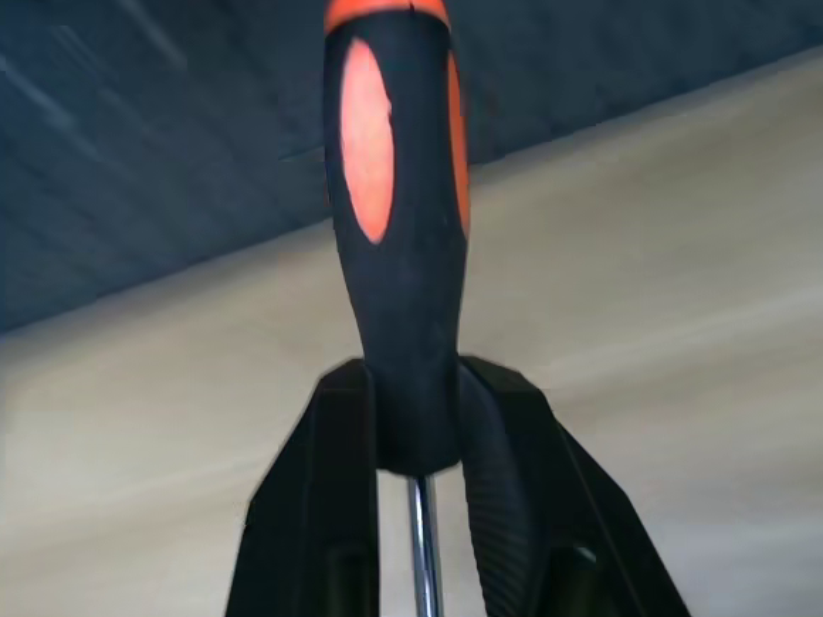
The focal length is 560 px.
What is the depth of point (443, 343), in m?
0.088
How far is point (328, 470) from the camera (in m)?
0.067
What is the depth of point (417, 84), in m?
0.081
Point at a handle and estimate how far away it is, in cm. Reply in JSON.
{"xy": [395, 146], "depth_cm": 8.1}
